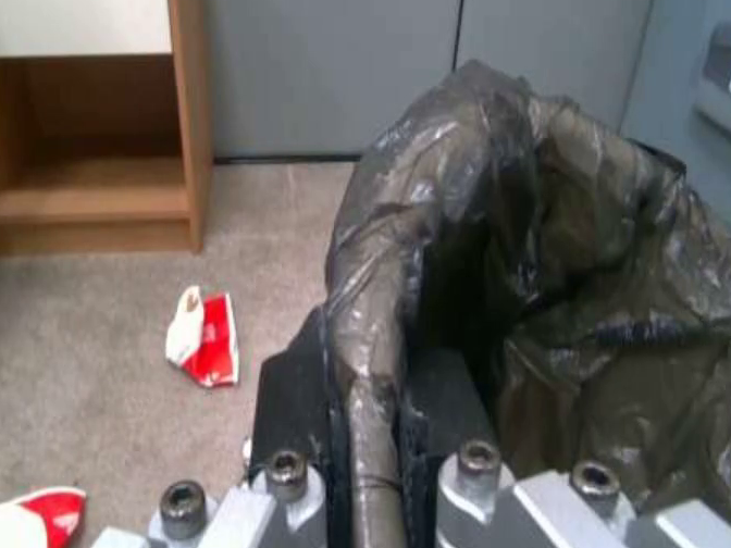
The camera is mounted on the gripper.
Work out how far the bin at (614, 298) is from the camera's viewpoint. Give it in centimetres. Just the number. 19.7
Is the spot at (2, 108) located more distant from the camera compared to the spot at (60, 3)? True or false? True
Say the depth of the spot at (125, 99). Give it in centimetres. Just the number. 117.7
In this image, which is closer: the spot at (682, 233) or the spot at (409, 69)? spot at (682, 233)
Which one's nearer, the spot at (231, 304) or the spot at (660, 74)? spot at (231, 304)
